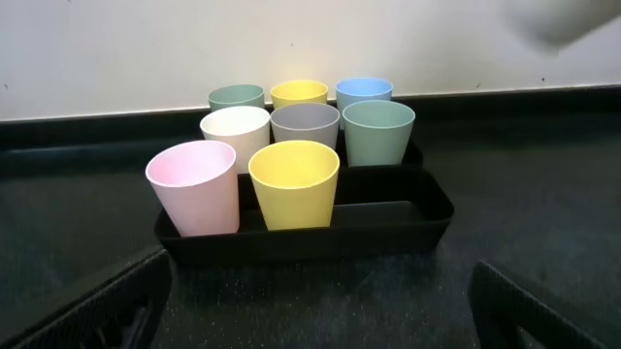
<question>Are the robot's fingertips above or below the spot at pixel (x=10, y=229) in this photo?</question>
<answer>The robot's fingertips appear below the spot at pixel (x=10, y=229) in the photo.</answer>
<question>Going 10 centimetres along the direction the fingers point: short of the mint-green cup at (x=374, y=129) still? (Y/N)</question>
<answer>Y</answer>
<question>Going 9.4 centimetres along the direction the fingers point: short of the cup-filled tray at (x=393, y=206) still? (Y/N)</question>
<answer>Y</answer>
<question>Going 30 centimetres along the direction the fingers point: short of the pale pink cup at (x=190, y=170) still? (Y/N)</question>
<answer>N</answer>
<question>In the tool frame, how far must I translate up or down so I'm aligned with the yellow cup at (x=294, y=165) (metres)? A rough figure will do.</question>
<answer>The gripper's vertical error to the yellow cup at (x=294, y=165), expressed in its own frame, is 0.05 metres down.</answer>
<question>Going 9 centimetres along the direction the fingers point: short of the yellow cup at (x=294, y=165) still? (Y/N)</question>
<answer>Y</answer>
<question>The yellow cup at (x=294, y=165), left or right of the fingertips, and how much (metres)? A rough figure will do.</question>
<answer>From here, 0.02 metres to the left.</answer>
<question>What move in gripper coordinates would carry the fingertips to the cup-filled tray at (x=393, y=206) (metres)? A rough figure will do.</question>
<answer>It's 0.08 metres to the right, 0.11 metres down and 0.23 metres forward in the gripper's frame.</answer>
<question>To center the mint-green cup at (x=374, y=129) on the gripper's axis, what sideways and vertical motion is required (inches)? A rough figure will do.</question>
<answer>In gripper coordinates, pointing the fingers straight at the mint-green cup at (x=374, y=129) calls for a shift of 2 inches to the right and 1 inch down.</answer>
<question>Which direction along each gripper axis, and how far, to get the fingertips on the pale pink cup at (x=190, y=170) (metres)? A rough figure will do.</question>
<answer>Measured from the fingertips in the end effector's frame, the pale pink cup at (x=190, y=170) lies 0.12 metres to the left, 0.06 metres down and 0.19 metres forward.</answer>
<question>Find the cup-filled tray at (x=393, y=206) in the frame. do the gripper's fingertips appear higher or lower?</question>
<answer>The gripper's fingertips are lower in the frame.</answer>
